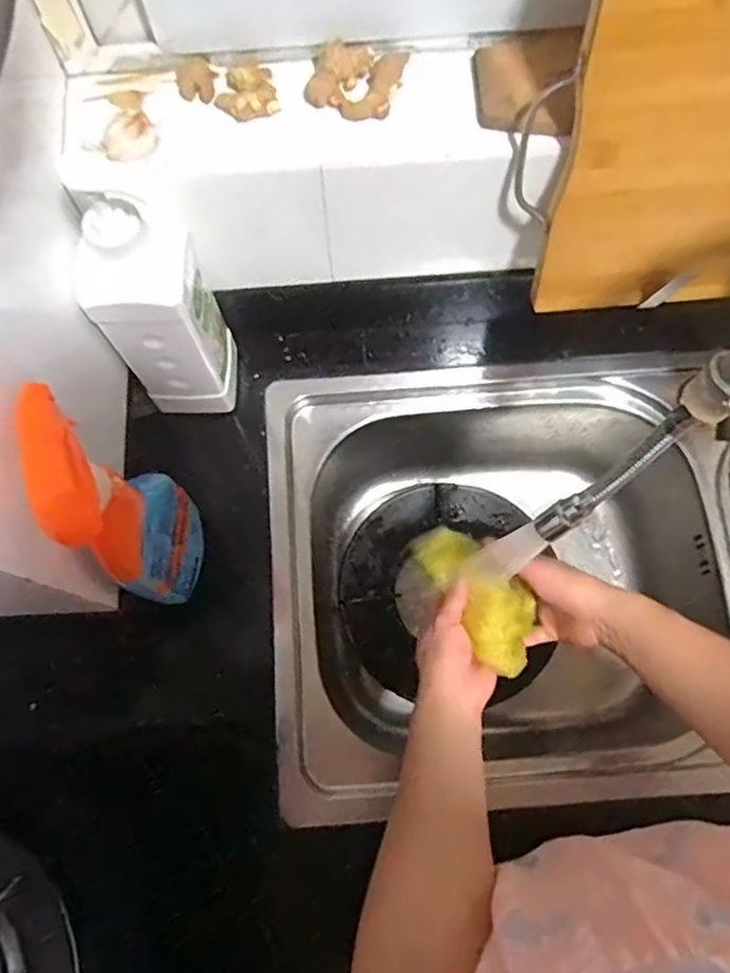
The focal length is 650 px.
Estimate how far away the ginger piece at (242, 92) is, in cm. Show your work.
Endpoints: (213, 104), (279, 104)
Actual size ≈ 4.8 cm
Size in pixels = 279 - 213 = 66 px
Distance from the camera = focal length * actual size / size in pixels = 650 * 4.8 / 66 = 47.3 cm
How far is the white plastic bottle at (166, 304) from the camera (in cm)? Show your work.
Endpoints: (103, 197), (196, 414)
Actual size ≈ 19.2 cm
Size in pixels = sqrt((196 - 103)^2 + (414 - 197)^2) = 236 px
Distance from the camera = focal length * actual size / size in pixels = 650 * 19.2 / 236 = 52.9 cm
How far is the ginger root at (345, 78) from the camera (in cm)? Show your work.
Endpoints: (305, 85), (400, 84)
Actual size ≈ 7.0 cm
Size in pixels = sqrt((400 - 305)^2 + (85 - 84)^2) = 95 px
Distance from the camera = focal length * actual size / size in pixels = 650 * 7.0 / 95 = 47.9 cm
